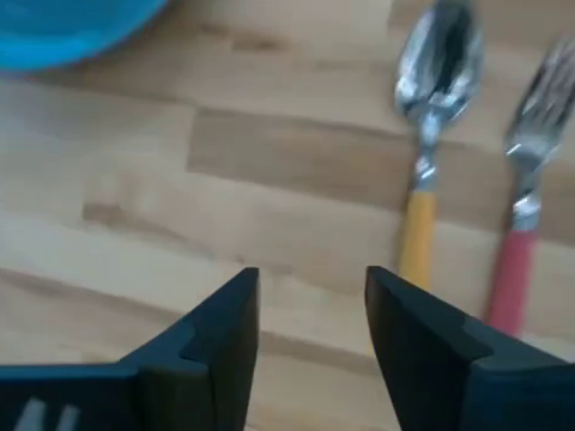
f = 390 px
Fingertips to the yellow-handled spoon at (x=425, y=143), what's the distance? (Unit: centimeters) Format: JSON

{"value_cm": 14.3}

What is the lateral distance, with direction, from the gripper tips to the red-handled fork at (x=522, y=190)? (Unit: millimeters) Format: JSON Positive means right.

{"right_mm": 125}

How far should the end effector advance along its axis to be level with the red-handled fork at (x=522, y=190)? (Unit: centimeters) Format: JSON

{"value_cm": 11.1}

